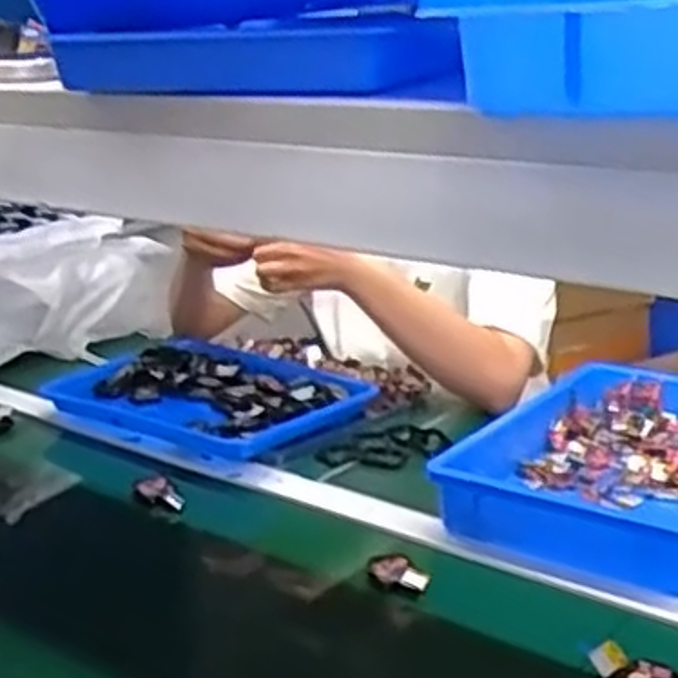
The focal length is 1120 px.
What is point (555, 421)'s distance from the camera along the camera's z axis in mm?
1108

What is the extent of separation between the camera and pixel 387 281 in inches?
45.68

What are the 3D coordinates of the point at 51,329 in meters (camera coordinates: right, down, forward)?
(-0.353, -0.012, 1.360)

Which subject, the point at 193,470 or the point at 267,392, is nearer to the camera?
the point at 193,470

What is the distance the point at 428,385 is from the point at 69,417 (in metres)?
0.399

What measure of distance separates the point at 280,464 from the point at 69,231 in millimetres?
490

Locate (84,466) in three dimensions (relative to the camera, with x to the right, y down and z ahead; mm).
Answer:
(-282, 141, 1221)

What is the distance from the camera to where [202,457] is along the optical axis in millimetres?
1089

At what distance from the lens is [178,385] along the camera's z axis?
124.9 centimetres

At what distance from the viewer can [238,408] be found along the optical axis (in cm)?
116.3

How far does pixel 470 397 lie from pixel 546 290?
0.180 meters

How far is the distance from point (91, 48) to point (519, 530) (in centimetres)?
56.9

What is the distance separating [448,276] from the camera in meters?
1.305

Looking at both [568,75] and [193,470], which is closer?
[568,75]

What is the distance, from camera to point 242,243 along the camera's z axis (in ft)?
3.869

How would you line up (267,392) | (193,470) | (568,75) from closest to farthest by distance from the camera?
(568,75)
(193,470)
(267,392)

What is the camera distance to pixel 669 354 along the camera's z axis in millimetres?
2681

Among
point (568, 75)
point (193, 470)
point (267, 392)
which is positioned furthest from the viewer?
point (267, 392)

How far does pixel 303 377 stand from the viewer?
1.216m

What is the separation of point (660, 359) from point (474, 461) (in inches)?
68.57

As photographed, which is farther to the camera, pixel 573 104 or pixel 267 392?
pixel 267 392

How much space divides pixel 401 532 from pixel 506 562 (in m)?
0.105

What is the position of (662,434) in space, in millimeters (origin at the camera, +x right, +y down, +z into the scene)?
(316, 94, 1107)
